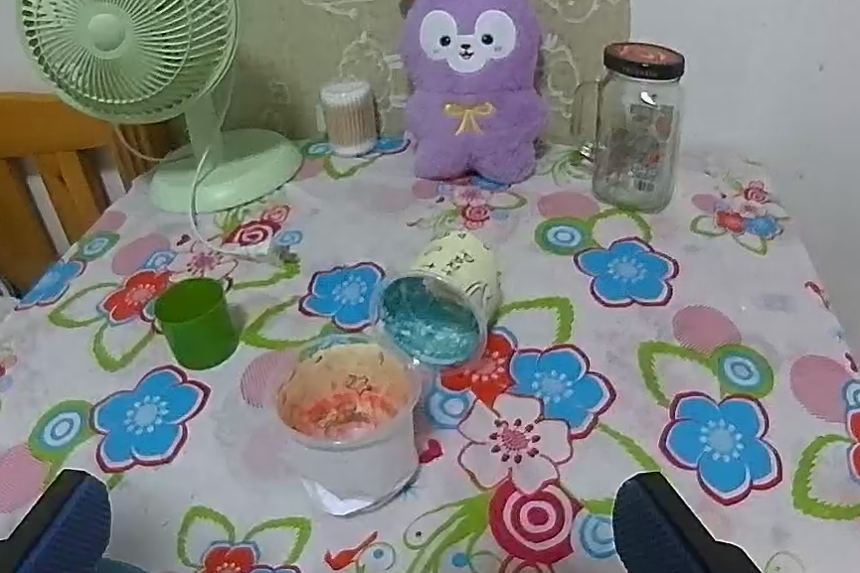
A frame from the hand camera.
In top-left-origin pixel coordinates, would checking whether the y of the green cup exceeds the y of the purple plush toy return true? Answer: Yes
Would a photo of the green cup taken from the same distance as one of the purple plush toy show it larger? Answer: No
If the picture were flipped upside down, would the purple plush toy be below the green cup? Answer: Yes
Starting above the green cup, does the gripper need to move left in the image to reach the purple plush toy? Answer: No
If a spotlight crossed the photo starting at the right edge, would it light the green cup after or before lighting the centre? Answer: After
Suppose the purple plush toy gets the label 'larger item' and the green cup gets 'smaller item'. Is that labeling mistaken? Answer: No
